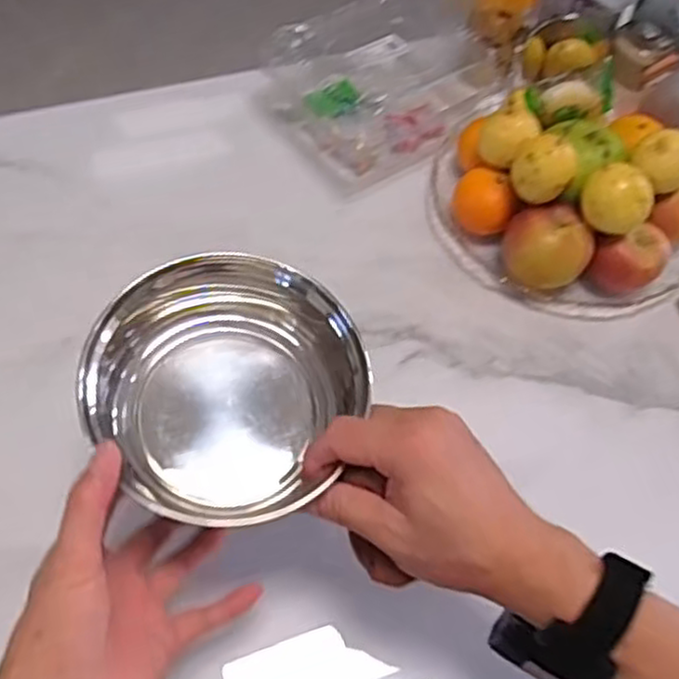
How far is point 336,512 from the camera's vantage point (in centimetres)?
40.8

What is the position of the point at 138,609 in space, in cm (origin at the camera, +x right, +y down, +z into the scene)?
(-11.3, 15.2, 41.4)

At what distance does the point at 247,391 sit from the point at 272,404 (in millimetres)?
18

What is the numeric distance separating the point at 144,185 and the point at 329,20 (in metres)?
0.248

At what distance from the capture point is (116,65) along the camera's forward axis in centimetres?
136.8

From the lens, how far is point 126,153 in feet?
2.394

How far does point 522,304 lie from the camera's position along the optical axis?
0.662 meters

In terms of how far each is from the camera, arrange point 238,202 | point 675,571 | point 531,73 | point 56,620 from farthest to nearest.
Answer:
1. point 531,73
2. point 238,202
3. point 675,571
4. point 56,620

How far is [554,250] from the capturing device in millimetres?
615

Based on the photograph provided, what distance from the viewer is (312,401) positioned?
48.1 centimetres

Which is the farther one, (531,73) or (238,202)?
(531,73)

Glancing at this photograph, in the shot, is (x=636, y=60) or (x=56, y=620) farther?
(x=636, y=60)

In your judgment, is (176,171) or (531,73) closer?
(176,171)

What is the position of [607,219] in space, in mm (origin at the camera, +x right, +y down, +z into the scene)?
(218, -97, 604)

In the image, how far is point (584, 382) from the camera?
0.621 metres

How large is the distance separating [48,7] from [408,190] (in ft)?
3.520

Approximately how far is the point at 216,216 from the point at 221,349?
25.1 centimetres

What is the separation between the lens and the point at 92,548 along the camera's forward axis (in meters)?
0.362

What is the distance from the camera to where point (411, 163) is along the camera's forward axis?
0.721 metres

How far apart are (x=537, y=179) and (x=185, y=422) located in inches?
13.59

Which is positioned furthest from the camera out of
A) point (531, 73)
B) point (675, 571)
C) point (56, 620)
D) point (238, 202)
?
point (531, 73)

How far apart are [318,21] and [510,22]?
7.67 inches

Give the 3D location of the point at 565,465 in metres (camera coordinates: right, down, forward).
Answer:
(0.185, 0.103, 0.614)
